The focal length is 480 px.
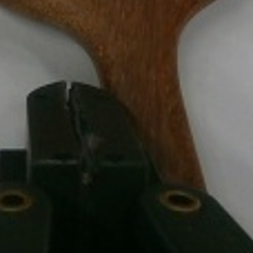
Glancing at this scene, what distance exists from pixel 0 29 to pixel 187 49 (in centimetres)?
4.6

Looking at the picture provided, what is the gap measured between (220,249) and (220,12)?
0.251 feet

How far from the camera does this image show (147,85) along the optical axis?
0.348 ft

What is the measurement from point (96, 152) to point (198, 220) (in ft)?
0.057

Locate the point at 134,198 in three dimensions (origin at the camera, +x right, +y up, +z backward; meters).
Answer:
(0.001, -0.011, -0.077)

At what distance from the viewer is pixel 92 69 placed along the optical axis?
4.65 inches

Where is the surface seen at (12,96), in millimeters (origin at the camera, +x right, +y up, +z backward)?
(-27, 7, -112)

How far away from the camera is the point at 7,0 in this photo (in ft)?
0.341

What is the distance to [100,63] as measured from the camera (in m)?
0.107

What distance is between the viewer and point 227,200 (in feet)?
0.396

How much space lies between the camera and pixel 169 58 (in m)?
0.110

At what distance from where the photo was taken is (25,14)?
0.107m

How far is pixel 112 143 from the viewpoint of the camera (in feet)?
0.258

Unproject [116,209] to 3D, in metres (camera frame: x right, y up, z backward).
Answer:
(-0.002, -0.013, -0.077)

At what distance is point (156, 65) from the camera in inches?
4.25
